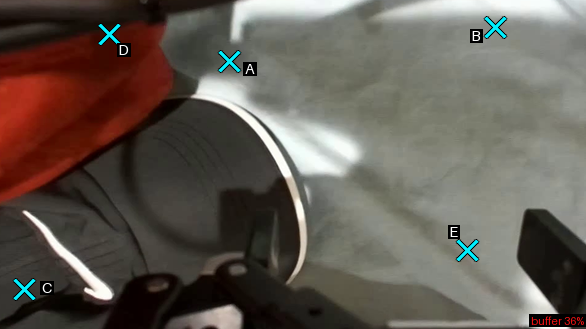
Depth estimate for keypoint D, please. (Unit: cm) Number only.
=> 14.2
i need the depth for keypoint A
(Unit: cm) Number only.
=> 23.6
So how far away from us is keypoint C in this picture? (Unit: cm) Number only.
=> 24.0
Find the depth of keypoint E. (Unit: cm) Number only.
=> 23.5
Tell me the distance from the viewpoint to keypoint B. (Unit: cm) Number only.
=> 22.5
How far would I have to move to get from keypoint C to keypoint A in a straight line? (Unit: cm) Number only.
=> 16.0
